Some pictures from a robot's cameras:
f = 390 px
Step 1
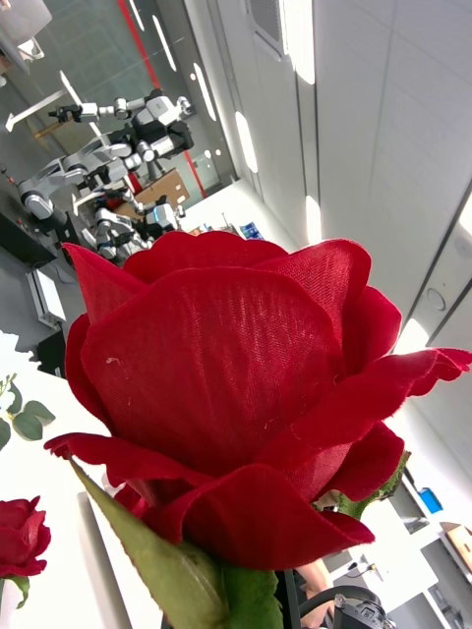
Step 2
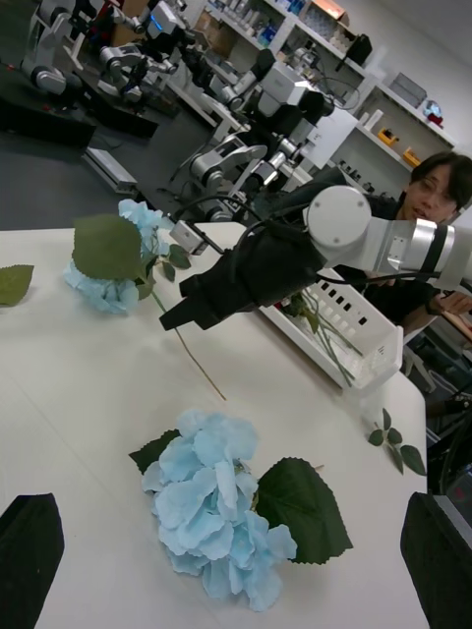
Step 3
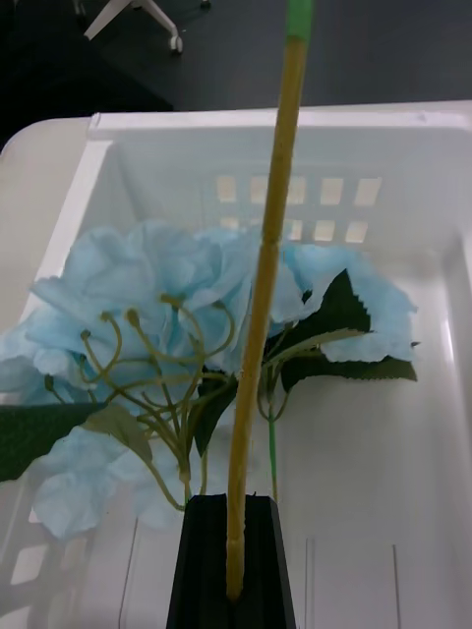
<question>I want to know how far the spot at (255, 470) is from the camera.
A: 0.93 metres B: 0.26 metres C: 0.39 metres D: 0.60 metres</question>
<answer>B</answer>
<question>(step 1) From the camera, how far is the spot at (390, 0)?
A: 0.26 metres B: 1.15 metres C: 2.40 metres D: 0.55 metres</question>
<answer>C</answer>
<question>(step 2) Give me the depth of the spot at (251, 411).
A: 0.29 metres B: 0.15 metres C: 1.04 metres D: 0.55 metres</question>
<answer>D</answer>
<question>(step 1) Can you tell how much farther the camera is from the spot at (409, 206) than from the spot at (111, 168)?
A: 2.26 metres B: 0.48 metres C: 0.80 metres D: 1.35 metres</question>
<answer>C</answer>
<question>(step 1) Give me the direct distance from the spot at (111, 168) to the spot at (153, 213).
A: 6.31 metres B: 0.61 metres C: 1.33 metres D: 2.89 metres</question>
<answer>C</answer>
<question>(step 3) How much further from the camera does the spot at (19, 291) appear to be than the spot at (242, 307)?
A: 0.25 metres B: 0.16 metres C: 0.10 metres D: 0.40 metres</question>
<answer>B</answer>
